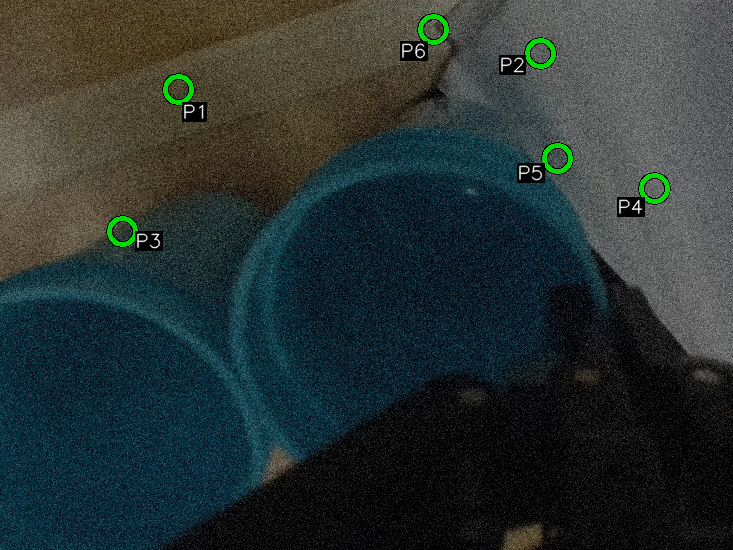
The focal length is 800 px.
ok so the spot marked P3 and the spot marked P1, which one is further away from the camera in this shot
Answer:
My answer is the spot marked P1.
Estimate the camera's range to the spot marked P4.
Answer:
Close to 12.2 inches.
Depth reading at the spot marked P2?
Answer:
Its depth is about 11.6 inches.
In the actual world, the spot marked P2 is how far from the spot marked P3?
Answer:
About 6.3 inches.
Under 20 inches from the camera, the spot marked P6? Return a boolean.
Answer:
true
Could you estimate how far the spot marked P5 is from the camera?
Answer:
Close to 11.9 inches.
